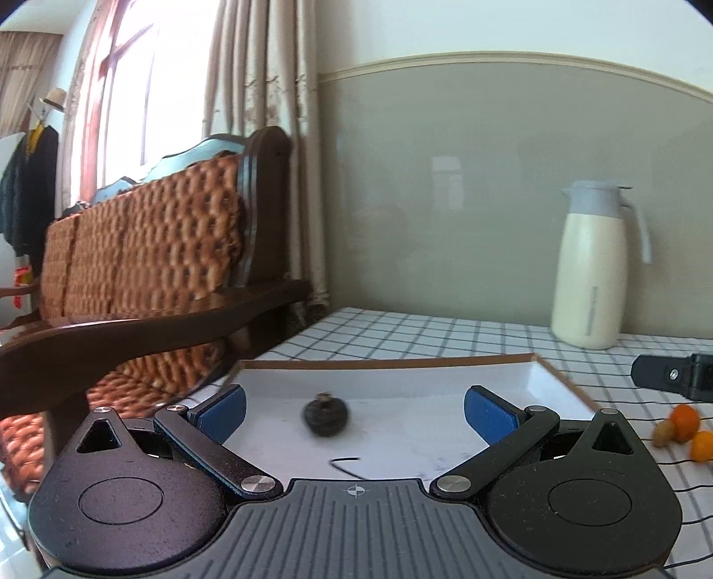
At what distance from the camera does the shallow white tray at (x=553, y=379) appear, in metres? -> 0.299 m
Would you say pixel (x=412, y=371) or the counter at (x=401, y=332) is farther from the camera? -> The counter at (x=401, y=332)
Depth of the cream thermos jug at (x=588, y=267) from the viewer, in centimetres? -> 42.8 cm
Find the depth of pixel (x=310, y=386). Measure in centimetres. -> 34.1 cm
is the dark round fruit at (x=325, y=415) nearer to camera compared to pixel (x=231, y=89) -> Yes
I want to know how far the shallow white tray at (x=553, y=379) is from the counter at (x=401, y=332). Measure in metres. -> 0.299 m
